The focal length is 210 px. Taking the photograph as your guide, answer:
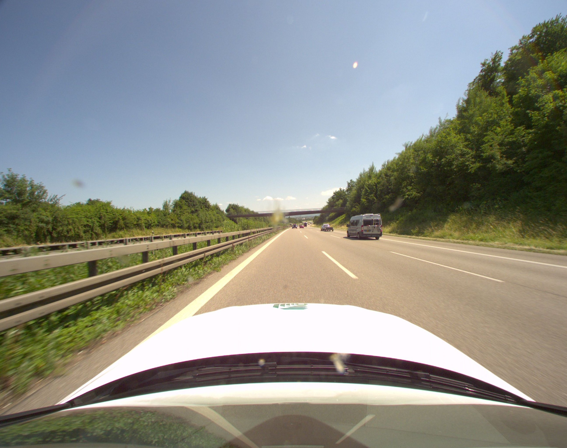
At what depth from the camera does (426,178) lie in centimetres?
3090

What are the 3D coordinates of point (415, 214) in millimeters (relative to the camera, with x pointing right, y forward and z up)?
(18940, 31286, 1248)

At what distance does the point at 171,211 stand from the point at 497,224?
177 feet

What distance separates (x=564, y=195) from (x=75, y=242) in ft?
91.3

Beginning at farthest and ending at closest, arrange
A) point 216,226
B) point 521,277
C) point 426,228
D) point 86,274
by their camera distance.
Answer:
point 216,226
point 426,228
point 521,277
point 86,274

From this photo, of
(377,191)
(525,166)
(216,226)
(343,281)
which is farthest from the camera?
(216,226)

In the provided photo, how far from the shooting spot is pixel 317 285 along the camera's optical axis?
5.10 metres

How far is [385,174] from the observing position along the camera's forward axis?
57.7 m

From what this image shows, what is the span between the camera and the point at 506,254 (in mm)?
9845

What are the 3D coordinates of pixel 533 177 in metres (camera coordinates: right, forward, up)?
(20.97, 18.05, 3.81)

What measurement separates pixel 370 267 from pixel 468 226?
19413 mm

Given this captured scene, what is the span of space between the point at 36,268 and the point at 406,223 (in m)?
36.2

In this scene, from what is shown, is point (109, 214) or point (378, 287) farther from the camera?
point (109, 214)

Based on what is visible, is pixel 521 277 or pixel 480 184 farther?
pixel 480 184

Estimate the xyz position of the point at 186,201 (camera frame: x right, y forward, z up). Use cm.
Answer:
(-2690, 5636, 548)

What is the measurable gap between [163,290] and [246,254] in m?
6.25

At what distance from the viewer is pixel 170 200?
4874 cm

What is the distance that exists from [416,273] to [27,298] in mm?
8021

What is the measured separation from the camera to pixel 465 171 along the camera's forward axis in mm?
24423

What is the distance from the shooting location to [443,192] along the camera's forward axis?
2923 centimetres

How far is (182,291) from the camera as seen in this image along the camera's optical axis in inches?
190

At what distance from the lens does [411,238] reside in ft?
69.4
